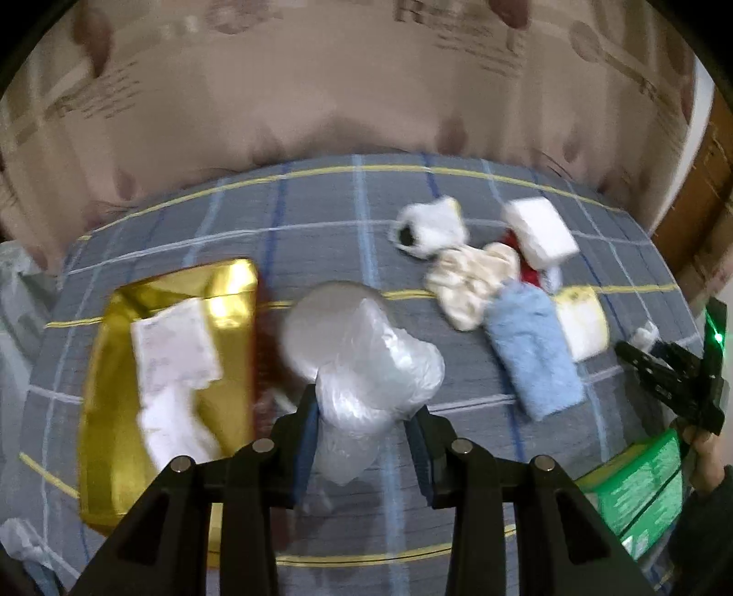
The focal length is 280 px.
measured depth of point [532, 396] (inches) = 7.1
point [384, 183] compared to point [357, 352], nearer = point [357, 352]
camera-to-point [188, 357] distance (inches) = 8.3
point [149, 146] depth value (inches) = 11.2
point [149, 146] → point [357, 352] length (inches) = 18.5
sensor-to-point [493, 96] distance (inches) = 11.1
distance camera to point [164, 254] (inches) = 11.6
